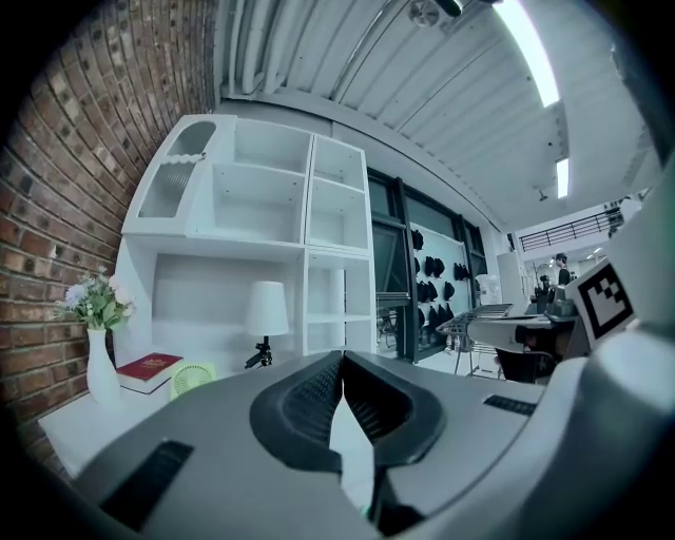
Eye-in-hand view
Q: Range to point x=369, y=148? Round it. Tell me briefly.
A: I'd estimate 1.5 m.
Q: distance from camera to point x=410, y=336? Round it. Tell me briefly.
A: Around 1.5 m.
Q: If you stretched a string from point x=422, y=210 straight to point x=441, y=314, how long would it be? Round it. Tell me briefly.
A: Straight line: 1.5 m.
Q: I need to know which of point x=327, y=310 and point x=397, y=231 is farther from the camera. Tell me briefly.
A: point x=397, y=231
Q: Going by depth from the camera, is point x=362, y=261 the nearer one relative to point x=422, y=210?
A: yes
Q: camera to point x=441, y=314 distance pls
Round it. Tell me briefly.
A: Its depth is about 1.8 m.
